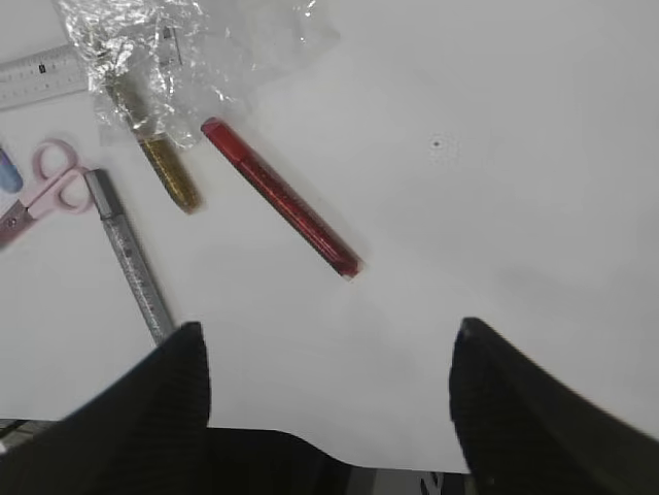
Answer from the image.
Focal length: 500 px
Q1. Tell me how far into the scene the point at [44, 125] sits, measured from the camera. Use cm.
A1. 34.5 centimetres from the camera.

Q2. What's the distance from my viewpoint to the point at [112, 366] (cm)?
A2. It's 37.5 centimetres away.

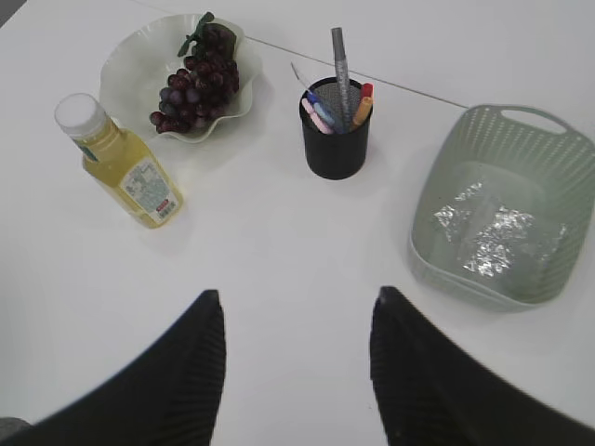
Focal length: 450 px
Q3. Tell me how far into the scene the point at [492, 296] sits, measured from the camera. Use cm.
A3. 42.5 centimetres from the camera.

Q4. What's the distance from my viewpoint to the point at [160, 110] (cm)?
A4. It's 60.5 centimetres away.

